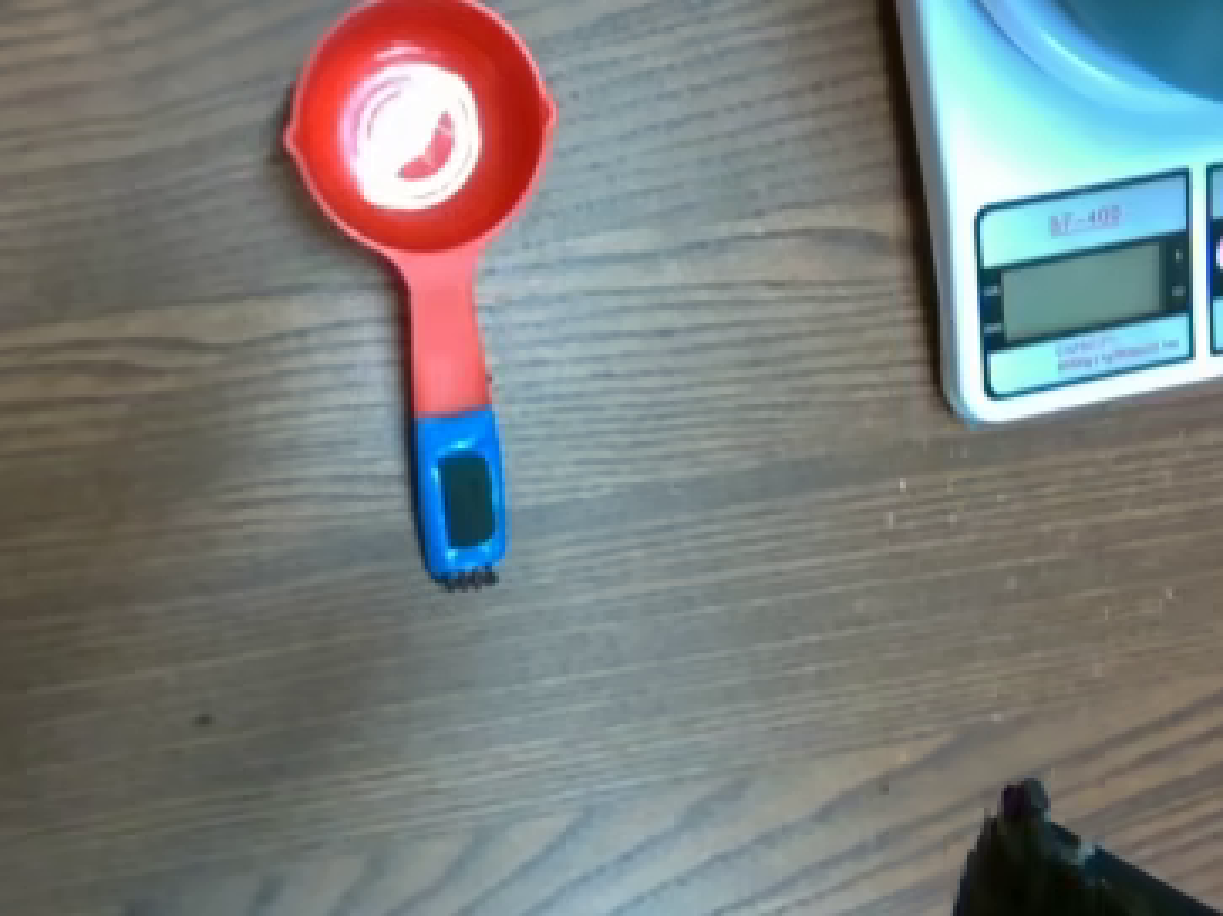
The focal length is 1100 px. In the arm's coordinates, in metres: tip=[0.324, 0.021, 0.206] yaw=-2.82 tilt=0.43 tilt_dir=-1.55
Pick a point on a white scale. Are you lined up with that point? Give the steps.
White scale: at (1174, 234)
Going straight down, the gripper lands at: (355, 554)
Gap right in the image ≈ 0.233 m
Gap up in the image ≈ 0.094 m
Image right, in the arm's axes = (cos(yaw), sin(yaw)) = (cos(-2.82), sin(-2.82)) = (-0.949, -0.316)
Image up, in the arm's axes = (-sin(yaw), cos(yaw)) = (0.316, -0.949)
Move = gap right · image right + gap up · image up = 0.233 · (-0.949, -0.316) + 0.094 · (0.316, -0.949) = (-0.191, -0.163) m
New position = tip + move = (0.324, 0.021) + (-0.191, -0.163) = (0.133, -0.142) m
Distance to move = √((-0.191)² + (-0.163)²) = 0.251 m
Lined up (within 0.02 m)? 0.251 ≥ 0.02, so no
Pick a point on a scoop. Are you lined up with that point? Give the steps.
Scoop: at (426, 106)
Going straight down, the gripper lands at: (355, 554)
Gap right in the image ≈ 0.016 m
Gap up in the image ≈ 0.119 m
Image right, in the arm's axes = (cos(yaw), sin(yaw)) = (cos(-2.82), sin(-2.82)) = (-0.949, -0.316)
Image up, in the arm's axes = (-sin(yaw), cos(yaw)) = (0.316, -0.949)
Move = gap right · image right + gap up · image up = 0.016 · (-0.949, -0.316) + 0.119 · (0.316, -0.949) = (0.022, -0.118) m
New position = tip + move = (0.324, 0.021) + (0.022, -0.118) = (0.346, -0.097) m
Distance to move = √(0.022² + (-0.118)²) = 0.120 m
Lined up (within 0.02 m)? 0.120 ≥ 0.02, so no
